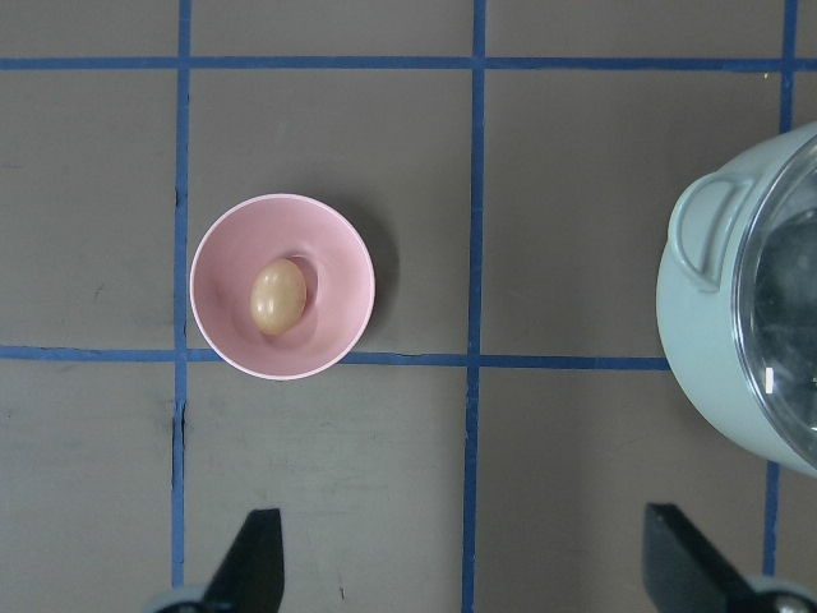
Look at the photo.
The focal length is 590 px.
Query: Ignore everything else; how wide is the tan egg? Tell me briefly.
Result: Just about 41 mm.
